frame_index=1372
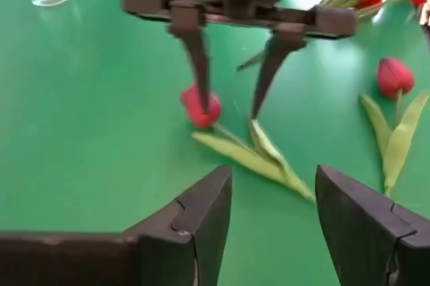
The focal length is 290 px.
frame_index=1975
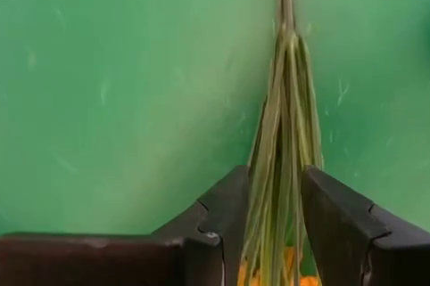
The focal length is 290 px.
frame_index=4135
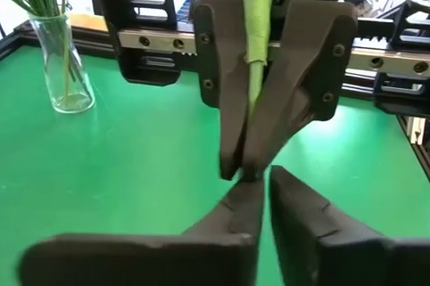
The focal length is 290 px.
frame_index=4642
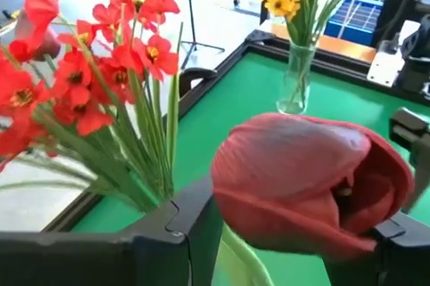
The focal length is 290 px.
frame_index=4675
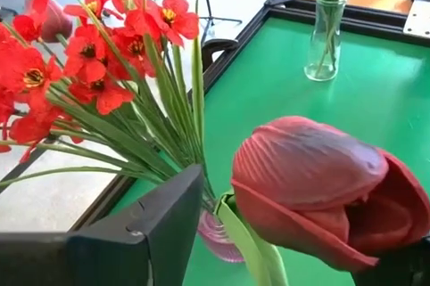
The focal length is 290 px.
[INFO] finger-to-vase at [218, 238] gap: 0.19 metres
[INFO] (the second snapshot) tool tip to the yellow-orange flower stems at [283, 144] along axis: 0.03 metres
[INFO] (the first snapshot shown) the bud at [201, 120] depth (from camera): 0.28 metres
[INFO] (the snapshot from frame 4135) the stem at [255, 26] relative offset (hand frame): left by 0.00 metres, up by 0.05 metres, forward by 0.01 metres
